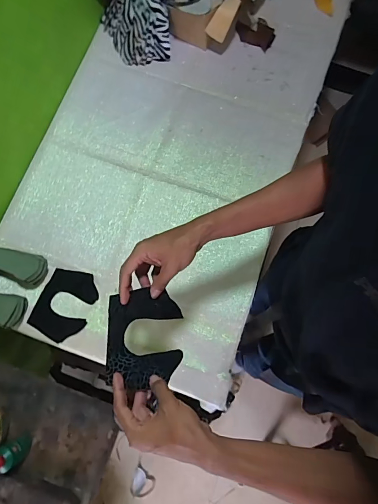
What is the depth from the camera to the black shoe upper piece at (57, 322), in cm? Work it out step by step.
Edge pixels: (86, 272), (51, 341)
Physical size across the line of sight ≈ 17.2 cm
Apparent size = sqrt((86 - 51)^2 + (341 - 272)^2) = 77 px
Focal length ≈ 340 px
Depth = focal length * physical size / apparent size = 340 * 17.2 / 77 = 75.9 cm
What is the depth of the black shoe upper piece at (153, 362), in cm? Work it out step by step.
Edge pixels: (144, 287), (144, 391)
Physical size across the line of sight ≈ 15.4 cm
Apparent size = 391 - 287 = 104 px
Depth = focal length * physical size / apparent size = 340 * 15.4 / 104 = 50.3 cm
